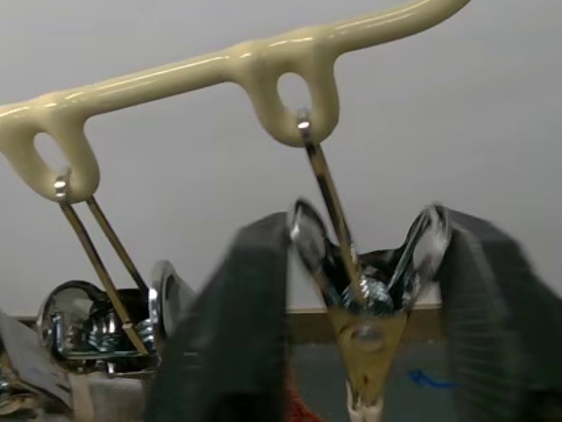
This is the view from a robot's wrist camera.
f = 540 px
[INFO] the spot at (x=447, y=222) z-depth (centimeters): 9.1
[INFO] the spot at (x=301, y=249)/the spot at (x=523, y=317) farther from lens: spot at (x=301, y=249)
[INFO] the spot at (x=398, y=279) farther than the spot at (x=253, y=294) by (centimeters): 2.6
